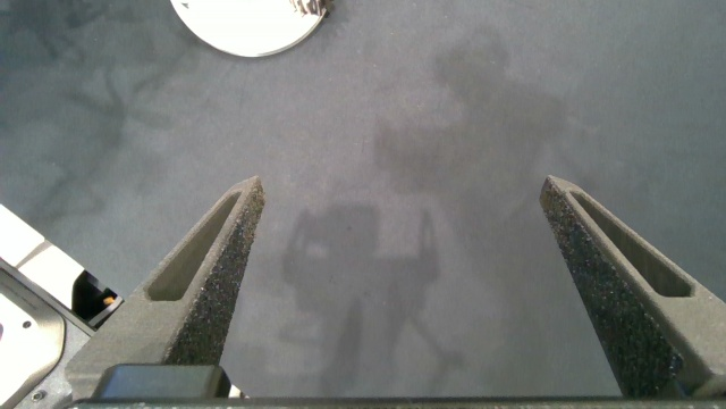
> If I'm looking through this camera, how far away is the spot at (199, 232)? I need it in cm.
Somewhere near 9.6 centimeters.
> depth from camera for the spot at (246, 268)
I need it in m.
Looks like 0.311 meters.
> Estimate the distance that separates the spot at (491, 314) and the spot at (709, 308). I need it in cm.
approx 25.9 centimeters
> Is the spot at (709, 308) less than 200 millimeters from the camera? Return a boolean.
True
